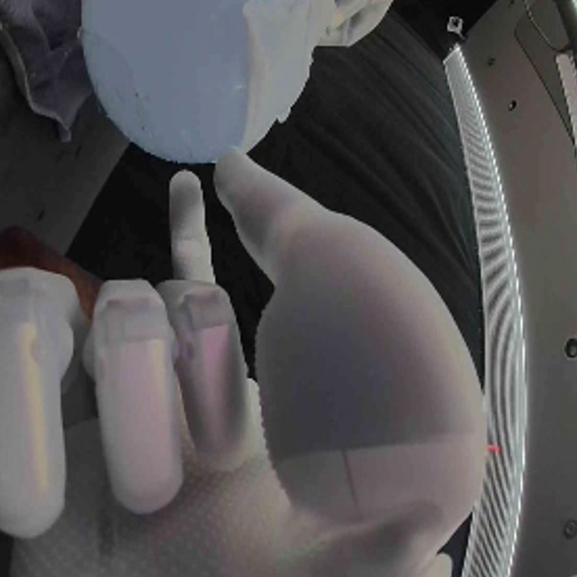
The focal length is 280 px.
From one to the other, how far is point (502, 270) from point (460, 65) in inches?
57.99

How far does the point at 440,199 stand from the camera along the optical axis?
53.23 inches

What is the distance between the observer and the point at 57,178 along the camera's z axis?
20.6cm

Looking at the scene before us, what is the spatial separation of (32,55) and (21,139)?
62 millimetres

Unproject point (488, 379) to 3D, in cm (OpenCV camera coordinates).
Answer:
(106.1, 40.0, 128.3)

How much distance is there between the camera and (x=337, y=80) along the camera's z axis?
1.083m

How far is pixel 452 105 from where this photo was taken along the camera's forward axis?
1.799m

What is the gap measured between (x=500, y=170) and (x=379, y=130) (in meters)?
0.959

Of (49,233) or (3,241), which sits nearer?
(3,241)

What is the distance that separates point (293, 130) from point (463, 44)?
213.4 centimetres

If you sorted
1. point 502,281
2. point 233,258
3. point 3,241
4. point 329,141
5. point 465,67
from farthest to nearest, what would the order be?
point 465,67
point 502,281
point 329,141
point 233,258
point 3,241

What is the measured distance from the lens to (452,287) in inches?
50.24

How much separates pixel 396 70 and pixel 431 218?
77.0 centimetres

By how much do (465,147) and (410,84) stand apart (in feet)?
1.931

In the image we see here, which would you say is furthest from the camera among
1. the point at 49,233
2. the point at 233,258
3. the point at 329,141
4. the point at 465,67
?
the point at 465,67

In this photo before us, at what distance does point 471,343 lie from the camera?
4.269 feet

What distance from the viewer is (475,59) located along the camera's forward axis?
1.678m

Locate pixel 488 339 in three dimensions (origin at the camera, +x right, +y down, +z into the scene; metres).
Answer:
(1.091, 0.242, 1.337)

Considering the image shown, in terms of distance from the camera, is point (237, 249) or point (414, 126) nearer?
point (237, 249)

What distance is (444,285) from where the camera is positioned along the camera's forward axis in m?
1.235

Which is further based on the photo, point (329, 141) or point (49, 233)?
point (329, 141)

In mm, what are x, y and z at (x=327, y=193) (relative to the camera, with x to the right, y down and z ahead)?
(135, -256, 929)

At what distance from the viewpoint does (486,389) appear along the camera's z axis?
4.181 ft
